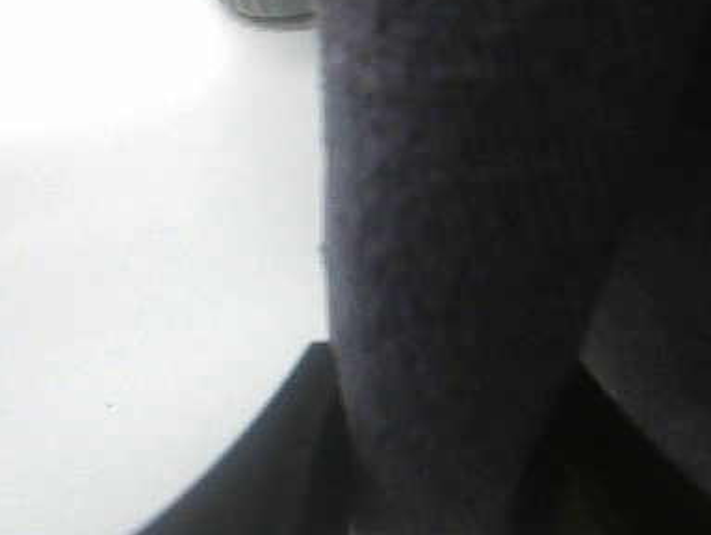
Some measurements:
How far does the camera sit from the spot at pixel 80,82? 39.1 cm
Estimate how far from the lens the spot at pixel 472,80 is. 7.4 cm
Find the distance between the spot at pixel 520,12 and the camera. 7.0 cm
How far back from the lens is the spot at pixel 576,175? 8.2 cm
Tell me the distance from the viewpoint to the spot at pixel 520,75. 7.4 cm
